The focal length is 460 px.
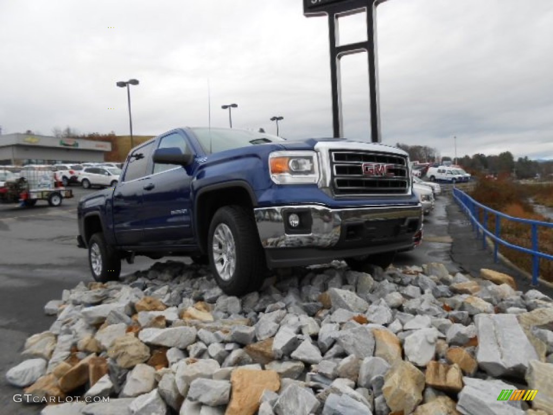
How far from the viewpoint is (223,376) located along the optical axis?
306 cm

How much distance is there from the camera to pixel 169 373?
326cm

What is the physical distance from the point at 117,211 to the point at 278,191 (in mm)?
3304

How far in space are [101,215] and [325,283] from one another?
3.77m

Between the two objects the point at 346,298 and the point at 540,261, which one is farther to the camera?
the point at 540,261

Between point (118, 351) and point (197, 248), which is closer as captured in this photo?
point (118, 351)

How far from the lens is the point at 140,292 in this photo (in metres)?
5.41

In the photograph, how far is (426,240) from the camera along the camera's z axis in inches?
413

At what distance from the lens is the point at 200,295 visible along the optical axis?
4.91 meters

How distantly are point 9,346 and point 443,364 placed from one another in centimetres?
417

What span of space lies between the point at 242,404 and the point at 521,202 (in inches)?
1011

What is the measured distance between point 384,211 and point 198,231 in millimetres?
1911

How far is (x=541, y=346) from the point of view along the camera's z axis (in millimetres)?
3014

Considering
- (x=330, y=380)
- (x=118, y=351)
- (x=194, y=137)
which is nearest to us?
(x=330, y=380)

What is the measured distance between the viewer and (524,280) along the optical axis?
20.6 feet

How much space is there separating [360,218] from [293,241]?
641 mm

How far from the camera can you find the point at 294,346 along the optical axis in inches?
131

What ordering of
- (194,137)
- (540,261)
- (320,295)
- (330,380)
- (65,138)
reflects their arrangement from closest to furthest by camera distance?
(330,380) < (320,295) < (194,137) < (540,261) < (65,138)

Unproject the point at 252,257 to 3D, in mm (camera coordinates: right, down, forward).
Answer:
(-216, 449, 4137)

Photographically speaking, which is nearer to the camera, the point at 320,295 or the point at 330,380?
the point at 330,380

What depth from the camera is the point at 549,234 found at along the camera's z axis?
1314 cm

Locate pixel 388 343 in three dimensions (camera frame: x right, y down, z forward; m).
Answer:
(0.76, 0.93, 3.14)

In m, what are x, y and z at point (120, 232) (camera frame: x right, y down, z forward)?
(-2.14, 0.34, 6.32)
